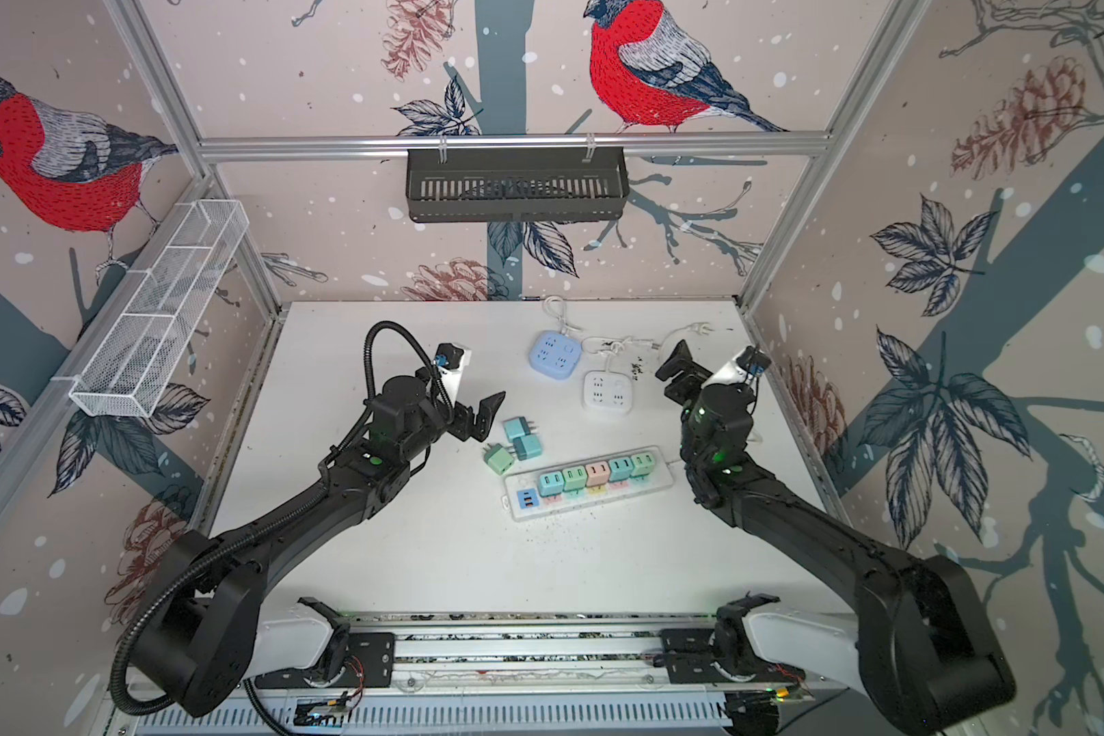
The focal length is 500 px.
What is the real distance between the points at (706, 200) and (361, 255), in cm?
78.2
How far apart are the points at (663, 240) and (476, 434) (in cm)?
69.8
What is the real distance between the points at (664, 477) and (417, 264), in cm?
71.5
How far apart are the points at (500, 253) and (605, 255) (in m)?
0.250
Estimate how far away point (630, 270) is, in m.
1.222
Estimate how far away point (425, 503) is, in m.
0.904
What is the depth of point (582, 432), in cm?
100.4
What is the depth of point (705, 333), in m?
1.147
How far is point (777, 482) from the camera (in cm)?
61.4
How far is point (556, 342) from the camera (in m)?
1.106
